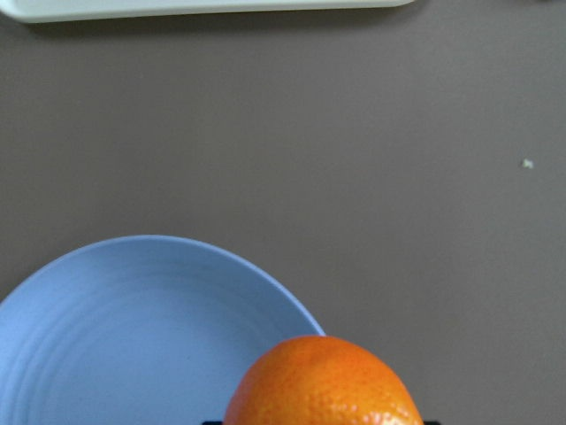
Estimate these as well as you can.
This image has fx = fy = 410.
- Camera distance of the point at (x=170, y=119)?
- 26.8 cm.
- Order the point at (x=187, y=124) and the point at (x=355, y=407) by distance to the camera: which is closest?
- The point at (x=355, y=407).
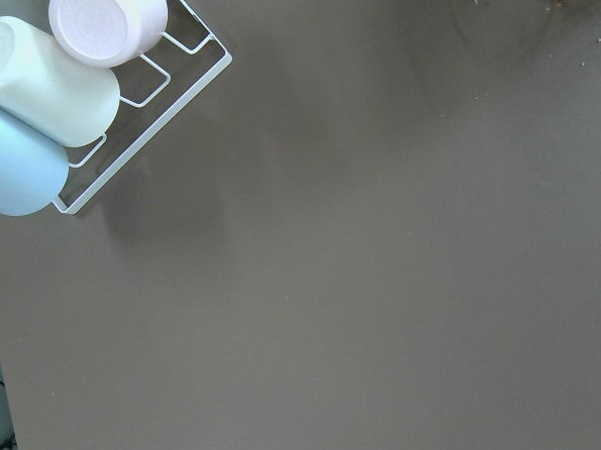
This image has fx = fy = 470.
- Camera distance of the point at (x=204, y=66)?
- 46.2 cm.
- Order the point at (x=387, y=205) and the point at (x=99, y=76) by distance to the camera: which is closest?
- The point at (x=99, y=76).
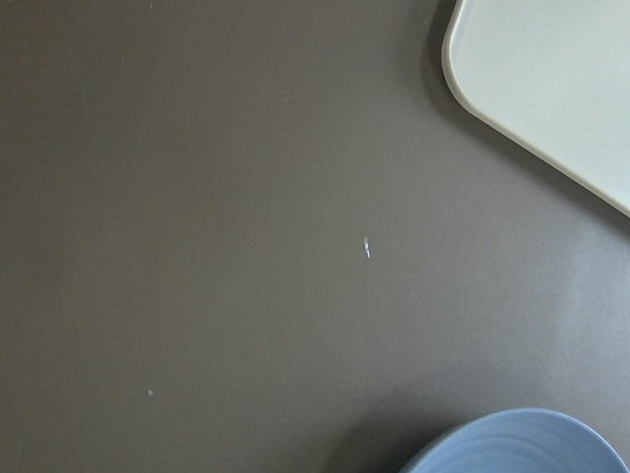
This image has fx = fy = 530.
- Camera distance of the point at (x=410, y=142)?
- 31.2 cm.
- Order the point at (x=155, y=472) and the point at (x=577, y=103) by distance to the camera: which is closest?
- The point at (x=155, y=472).
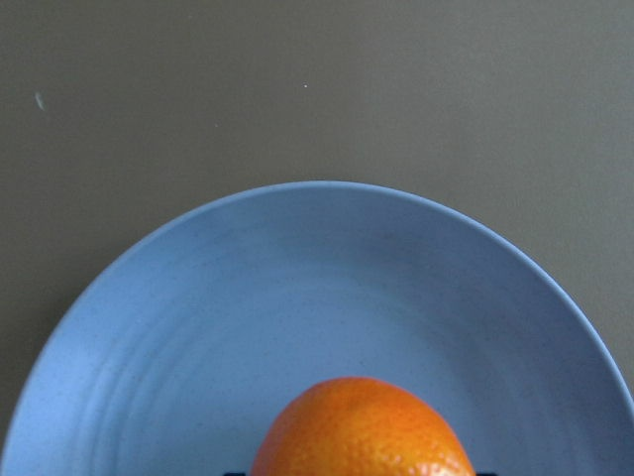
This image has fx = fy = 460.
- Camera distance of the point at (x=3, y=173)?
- 21.7 cm.
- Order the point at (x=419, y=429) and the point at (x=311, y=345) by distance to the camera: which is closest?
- The point at (x=419, y=429).
